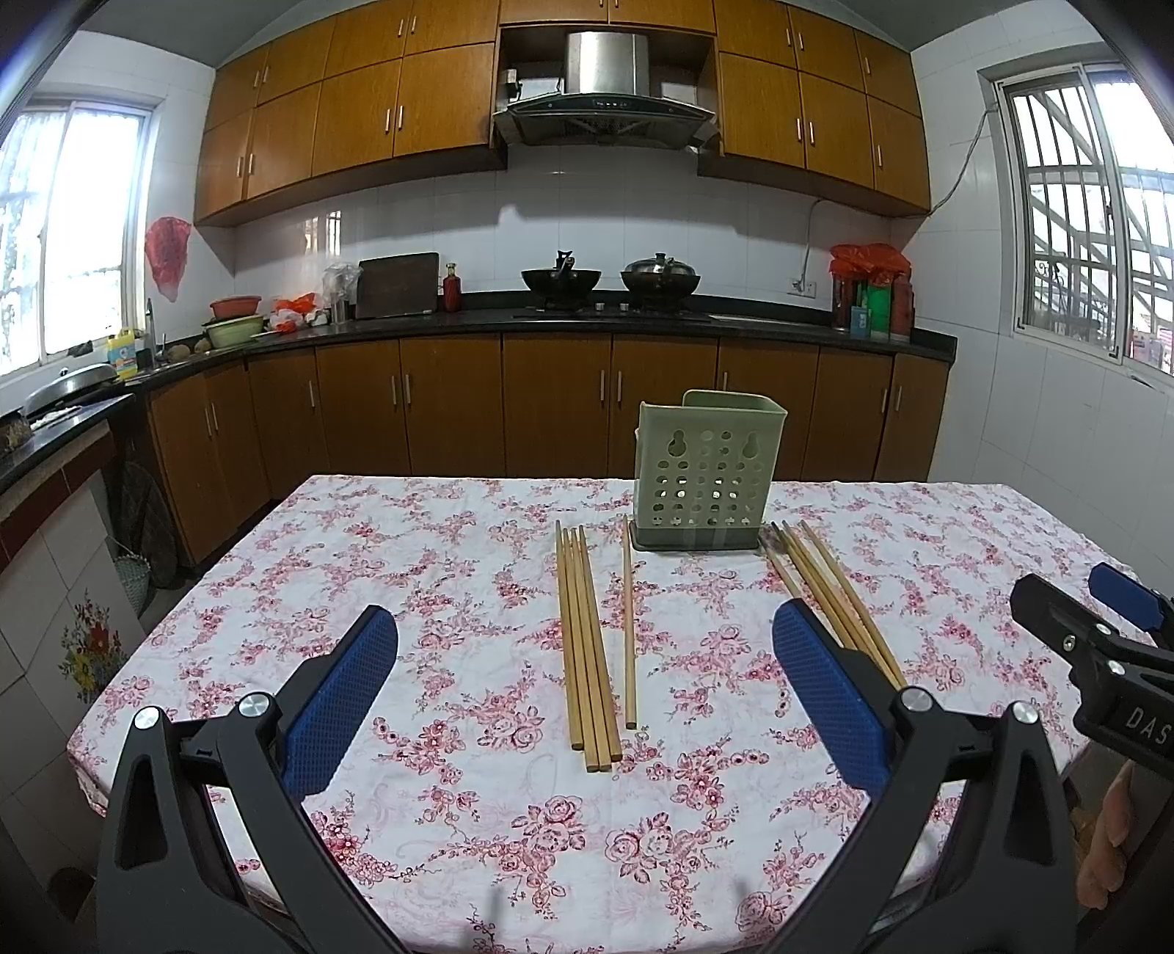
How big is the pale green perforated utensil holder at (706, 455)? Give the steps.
True size ≈ 15.6 cm
Opposite edges: (707, 549), (712, 390)
Apparent size = sqrt((712 - 707)^2 + (549 - 390)^2) = 159 px
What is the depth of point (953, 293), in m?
1.408
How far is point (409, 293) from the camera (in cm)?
187.1
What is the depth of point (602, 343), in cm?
150.0
